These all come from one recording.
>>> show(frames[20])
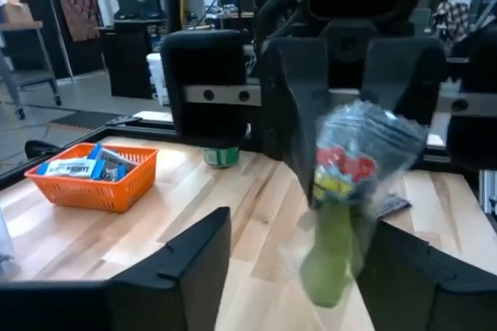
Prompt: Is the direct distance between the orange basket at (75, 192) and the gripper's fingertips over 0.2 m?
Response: Yes.

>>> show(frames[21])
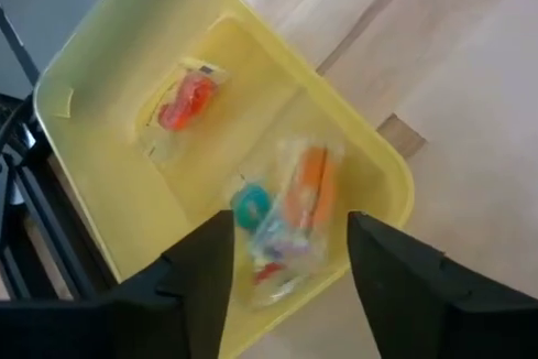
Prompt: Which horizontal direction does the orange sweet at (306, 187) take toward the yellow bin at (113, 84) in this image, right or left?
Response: Left.

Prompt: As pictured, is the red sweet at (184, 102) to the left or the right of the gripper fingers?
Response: Left.

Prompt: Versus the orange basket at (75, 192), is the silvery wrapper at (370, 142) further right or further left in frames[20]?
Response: Right.

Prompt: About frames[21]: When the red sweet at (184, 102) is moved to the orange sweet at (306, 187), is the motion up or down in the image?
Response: Down.

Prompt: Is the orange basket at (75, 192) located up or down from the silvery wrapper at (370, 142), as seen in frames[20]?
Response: Down.

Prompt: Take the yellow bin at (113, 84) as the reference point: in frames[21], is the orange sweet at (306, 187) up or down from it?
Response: Down.

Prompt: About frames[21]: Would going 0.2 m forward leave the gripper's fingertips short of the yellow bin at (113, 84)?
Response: No.

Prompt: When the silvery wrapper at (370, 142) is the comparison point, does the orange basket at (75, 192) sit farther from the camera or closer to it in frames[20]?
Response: Farther.

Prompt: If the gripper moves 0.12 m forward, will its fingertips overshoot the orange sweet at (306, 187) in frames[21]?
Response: Yes.

